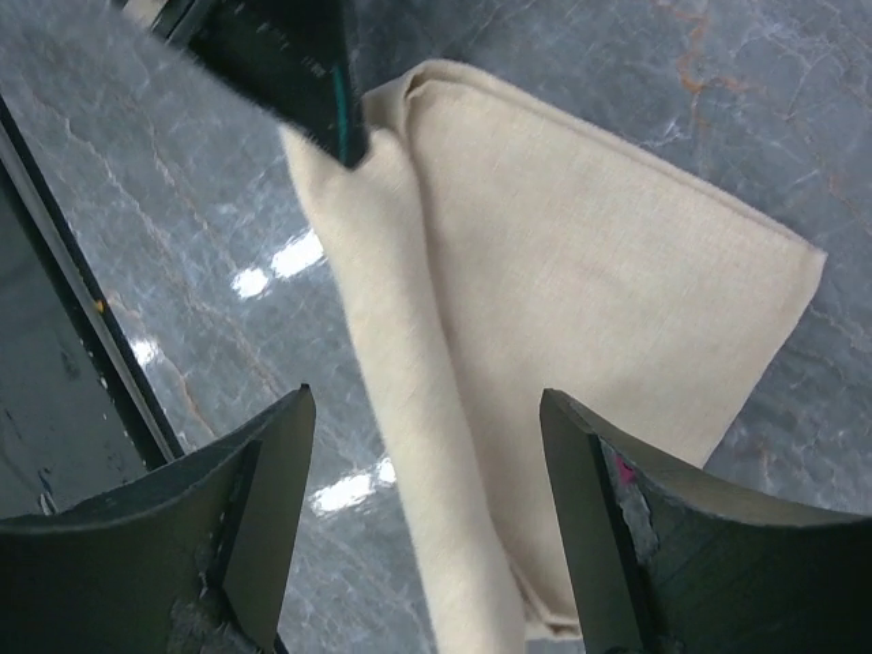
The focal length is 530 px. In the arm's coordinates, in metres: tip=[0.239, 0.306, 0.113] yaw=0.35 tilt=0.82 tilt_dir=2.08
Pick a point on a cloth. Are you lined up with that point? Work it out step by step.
Cloth: at (515, 252)
Going straight down, the gripper lands at: (465, 361)
Offset right in the picture ≈ 0.024 m
Offset up in the picture ≈ 0.050 m
Picture right, in the arm's axes = (cos(yaw), sin(yaw)) = (cos(0.35), sin(0.35)) = (0.939, 0.343)
Picture up, in the arm's axes = (-sin(yaw), cos(yaw)) = (-0.343, 0.939)
Move = offset right × picture right + offset up × picture up = 0.024 × (0.939, 0.343) + 0.050 × (-0.343, 0.939) = (0.005, 0.055) m
New position = tip + move = (0.239, 0.306) + (0.005, 0.055) = (0.244, 0.361) m
Distance to move = √(0.005² + 0.055²) = 0.055 m
Lined up (within 0.02 m)? 0.055 ≥ 0.02, so no
